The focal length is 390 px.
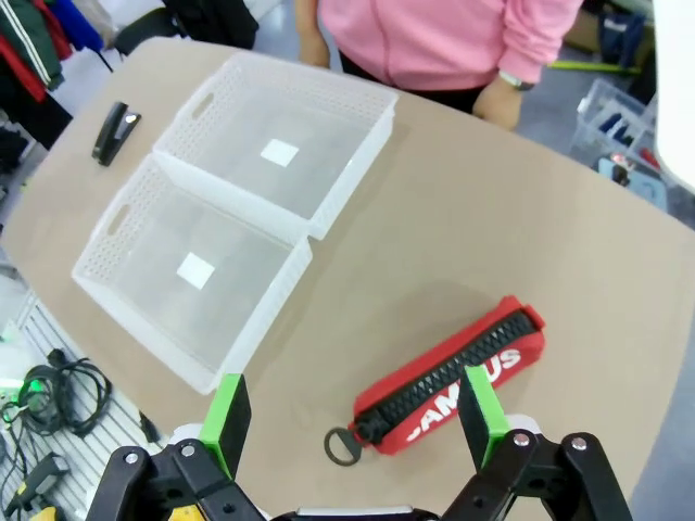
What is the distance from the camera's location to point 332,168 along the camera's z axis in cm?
53.1

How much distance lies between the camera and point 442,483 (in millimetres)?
379

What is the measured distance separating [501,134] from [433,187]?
5.38 inches

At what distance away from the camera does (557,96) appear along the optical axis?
1.574 metres

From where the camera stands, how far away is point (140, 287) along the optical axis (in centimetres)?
51.9

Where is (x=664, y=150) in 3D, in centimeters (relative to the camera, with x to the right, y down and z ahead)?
(51.4, -18.9, 47.4)

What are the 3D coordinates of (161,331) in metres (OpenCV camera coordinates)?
(-0.252, 0.088, 0.489)

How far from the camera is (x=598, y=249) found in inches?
17.16

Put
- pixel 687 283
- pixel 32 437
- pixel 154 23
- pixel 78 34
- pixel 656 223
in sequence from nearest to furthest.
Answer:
pixel 687 283
pixel 656 223
pixel 32 437
pixel 78 34
pixel 154 23

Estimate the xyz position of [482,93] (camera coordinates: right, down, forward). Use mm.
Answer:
(236, -303, 621)

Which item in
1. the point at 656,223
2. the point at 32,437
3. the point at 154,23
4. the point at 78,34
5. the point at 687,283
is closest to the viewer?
the point at 687,283

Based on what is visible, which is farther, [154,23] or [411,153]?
[154,23]

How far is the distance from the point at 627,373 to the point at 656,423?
8.2 centimetres

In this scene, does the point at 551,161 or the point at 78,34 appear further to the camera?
the point at 78,34

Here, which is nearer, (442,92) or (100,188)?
(100,188)

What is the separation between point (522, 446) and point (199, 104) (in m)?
0.637

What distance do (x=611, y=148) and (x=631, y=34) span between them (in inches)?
27.55

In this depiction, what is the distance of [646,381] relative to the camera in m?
0.370

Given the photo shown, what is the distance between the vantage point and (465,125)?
52.4 cm

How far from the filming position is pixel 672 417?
1053 mm

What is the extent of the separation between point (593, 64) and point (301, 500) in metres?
2.244

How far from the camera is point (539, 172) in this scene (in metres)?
0.483

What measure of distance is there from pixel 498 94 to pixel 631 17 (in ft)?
5.162
